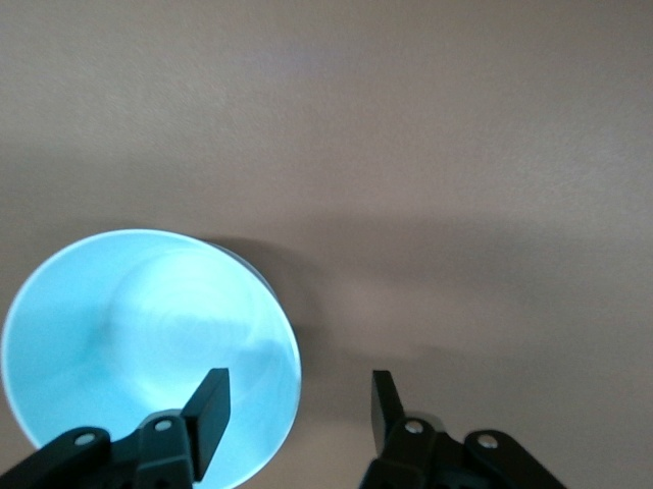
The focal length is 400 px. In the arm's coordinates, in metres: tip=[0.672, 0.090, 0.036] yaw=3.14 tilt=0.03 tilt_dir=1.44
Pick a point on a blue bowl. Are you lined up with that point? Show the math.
Blue bowl: pixel (120, 323)
Where the gripper would land: (303, 385)
Error right in the picture: about -0.092 m
Error up in the picture: about 0.018 m
Picture right, in the arm's axes = (cos(yaw), sin(yaw)) = (cos(3.14), sin(3.14)) = (-1.000, 0.002)
Picture up, in the arm's axes = (-sin(yaw), cos(yaw)) = (-0.002, -1.000)
Move = error right * picture right + error up * picture up = -0.092 * (-1.000, 0.002) + 0.018 * (-0.002, -1.000) = (0.092, -0.018) m
New position = tip + move = (0.672, 0.090) + (0.092, -0.018) = (0.764, 0.072) m
Distance to move = sqrt(0.092^2 + (-0.018)^2) = 0.094 m
Lined up (within 0.02 m)? 0.094 >= 0.02, so no
